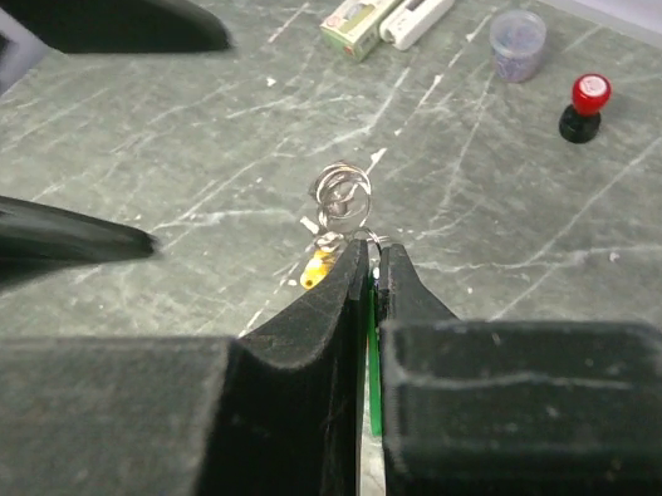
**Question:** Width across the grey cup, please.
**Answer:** around 2.3 in

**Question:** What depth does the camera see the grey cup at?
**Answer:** around 20.9 in

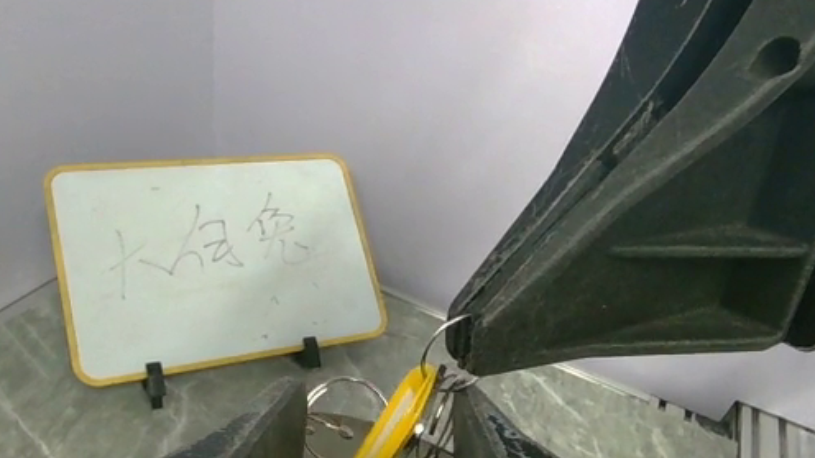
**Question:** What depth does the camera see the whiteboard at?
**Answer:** around 24.7 in

